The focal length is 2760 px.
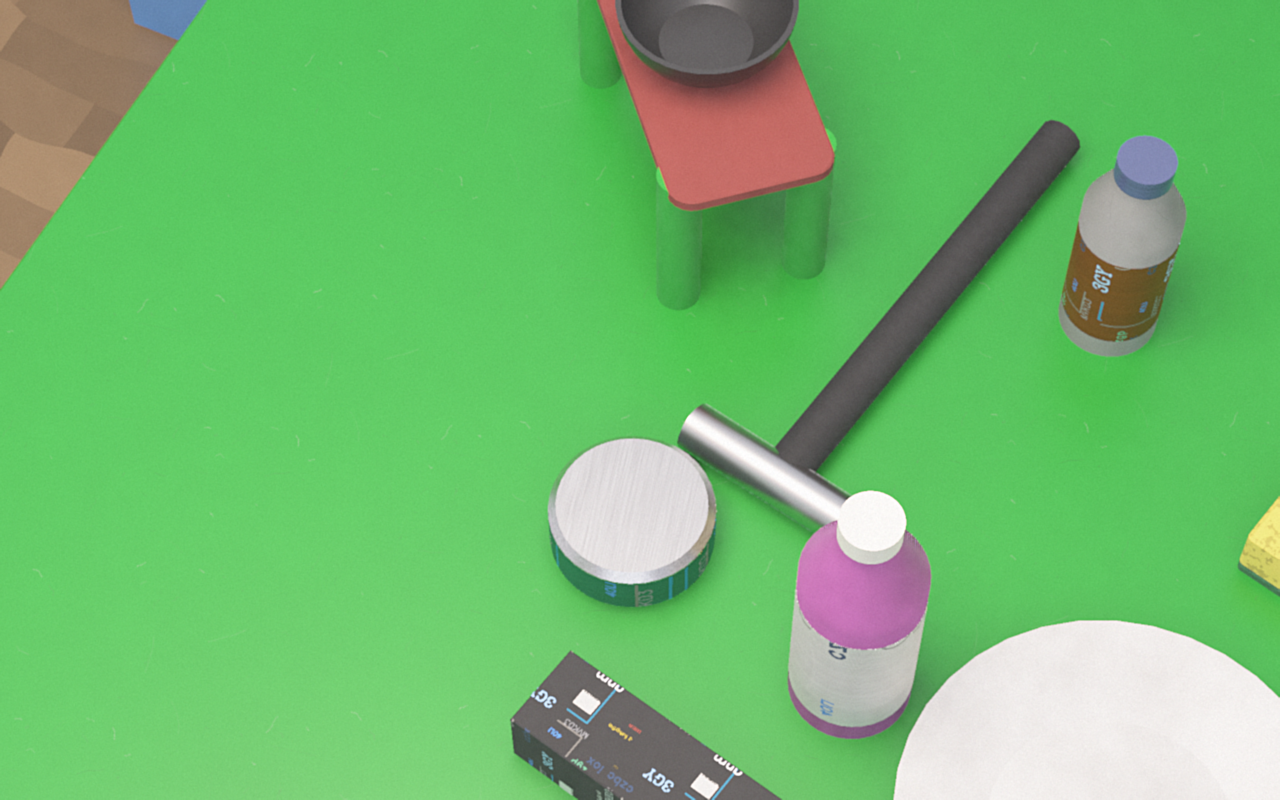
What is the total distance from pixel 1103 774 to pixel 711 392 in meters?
0.290

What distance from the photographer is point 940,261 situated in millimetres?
1478

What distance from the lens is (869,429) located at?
145.3cm

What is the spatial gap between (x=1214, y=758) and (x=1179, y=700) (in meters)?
0.033

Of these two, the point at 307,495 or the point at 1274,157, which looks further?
the point at 1274,157

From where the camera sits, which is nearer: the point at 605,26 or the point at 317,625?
the point at 317,625

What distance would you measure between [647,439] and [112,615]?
286 millimetres

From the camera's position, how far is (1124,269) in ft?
4.609

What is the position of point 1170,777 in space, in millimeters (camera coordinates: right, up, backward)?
(259, -184, -1346)

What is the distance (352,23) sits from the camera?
159.5cm

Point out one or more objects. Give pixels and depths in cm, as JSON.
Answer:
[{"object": "bowl", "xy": [707, 37], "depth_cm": 144.5}]

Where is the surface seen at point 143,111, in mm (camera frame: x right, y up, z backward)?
(-281, 163, -1563)

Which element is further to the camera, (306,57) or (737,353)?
(306,57)

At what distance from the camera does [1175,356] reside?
1476 mm

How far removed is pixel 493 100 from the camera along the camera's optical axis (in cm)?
156.6

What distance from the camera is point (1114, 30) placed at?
1.590m

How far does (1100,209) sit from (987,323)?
0.119m

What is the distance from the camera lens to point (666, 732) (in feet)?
4.328
